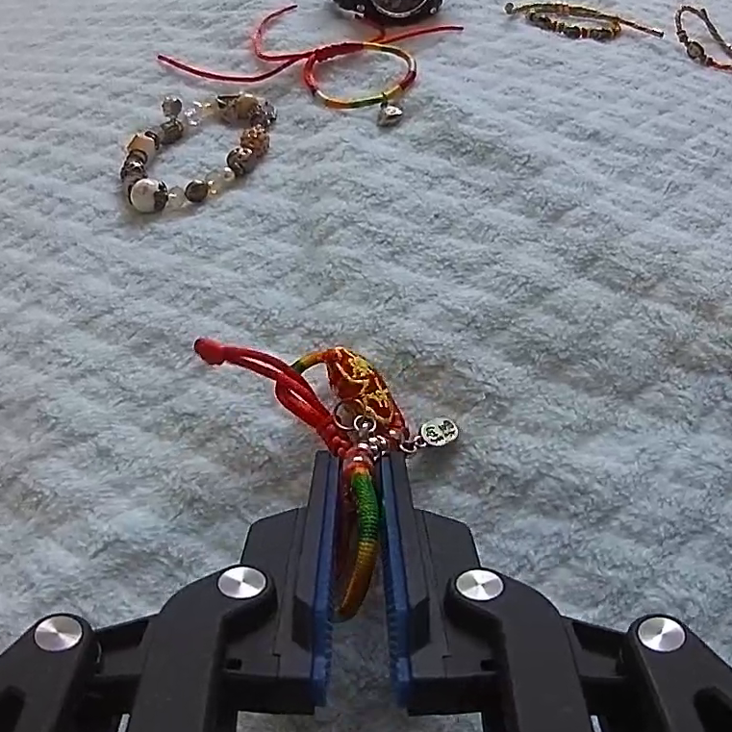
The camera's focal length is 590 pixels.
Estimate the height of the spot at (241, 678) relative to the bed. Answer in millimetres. 53 millimeters
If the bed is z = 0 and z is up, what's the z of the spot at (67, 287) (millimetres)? 0 millimeters
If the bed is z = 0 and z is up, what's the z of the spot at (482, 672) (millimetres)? 51 millimeters
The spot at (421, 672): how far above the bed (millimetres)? 52 millimeters
